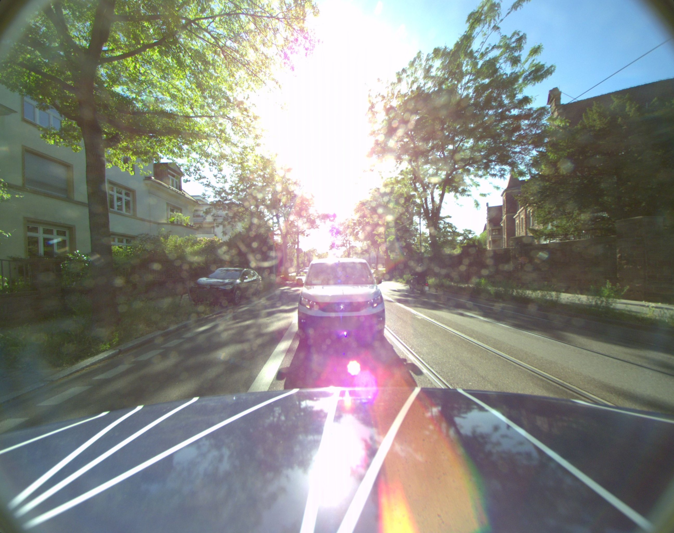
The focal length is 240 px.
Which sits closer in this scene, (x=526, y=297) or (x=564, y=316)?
(x=564, y=316)

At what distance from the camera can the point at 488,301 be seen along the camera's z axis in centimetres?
999

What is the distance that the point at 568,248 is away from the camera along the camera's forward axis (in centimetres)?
1018

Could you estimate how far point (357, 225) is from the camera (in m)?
46.9

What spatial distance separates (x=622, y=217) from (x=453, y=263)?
9.28 m

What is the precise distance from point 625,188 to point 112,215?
27193 millimetres

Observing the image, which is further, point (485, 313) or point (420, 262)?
point (420, 262)

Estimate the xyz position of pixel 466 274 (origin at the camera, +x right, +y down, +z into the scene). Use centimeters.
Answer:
(955, 38, 1761)

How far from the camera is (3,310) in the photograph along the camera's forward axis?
600 cm

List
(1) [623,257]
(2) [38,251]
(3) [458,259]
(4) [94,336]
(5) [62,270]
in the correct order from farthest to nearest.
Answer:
(3) [458,259], (2) [38,251], (1) [623,257], (5) [62,270], (4) [94,336]

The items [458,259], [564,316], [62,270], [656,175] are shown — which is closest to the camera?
[564,316]

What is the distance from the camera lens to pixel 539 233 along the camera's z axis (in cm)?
1745

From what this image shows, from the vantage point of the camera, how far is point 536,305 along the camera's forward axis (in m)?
8.18

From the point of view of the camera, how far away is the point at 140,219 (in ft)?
55.0

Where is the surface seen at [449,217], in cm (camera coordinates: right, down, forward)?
(2097, -958, 4451)

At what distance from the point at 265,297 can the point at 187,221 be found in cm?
1253

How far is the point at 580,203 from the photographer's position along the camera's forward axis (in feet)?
40.2

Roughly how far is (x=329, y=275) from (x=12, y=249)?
1390 centimetres

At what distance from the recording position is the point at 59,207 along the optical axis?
11766 millimetres

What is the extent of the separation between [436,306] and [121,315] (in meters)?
10.4

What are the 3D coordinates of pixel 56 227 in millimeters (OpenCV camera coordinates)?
(-13834, -2061, 11603)

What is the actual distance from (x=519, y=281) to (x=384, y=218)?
50.2 feet

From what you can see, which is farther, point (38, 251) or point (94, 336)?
point (38, 251)
